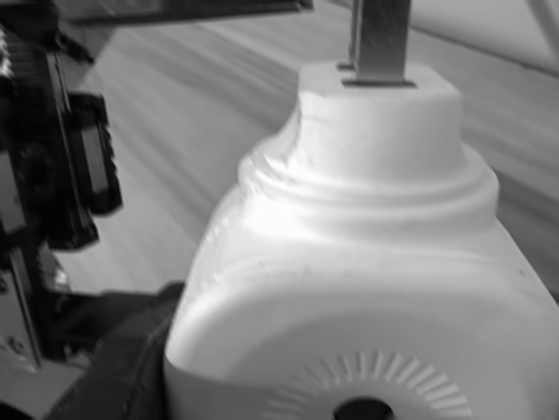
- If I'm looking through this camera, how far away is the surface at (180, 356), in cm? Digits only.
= 7
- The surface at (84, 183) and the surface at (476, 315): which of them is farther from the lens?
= surface at (84, 183)
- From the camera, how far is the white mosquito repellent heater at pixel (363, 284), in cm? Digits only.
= 7
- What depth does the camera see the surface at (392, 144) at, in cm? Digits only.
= 7
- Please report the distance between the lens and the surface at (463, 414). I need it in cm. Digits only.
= 7
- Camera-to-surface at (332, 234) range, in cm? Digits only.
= 7
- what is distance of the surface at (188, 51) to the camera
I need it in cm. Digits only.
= 47
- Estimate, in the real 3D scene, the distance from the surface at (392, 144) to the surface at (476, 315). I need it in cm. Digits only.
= 2
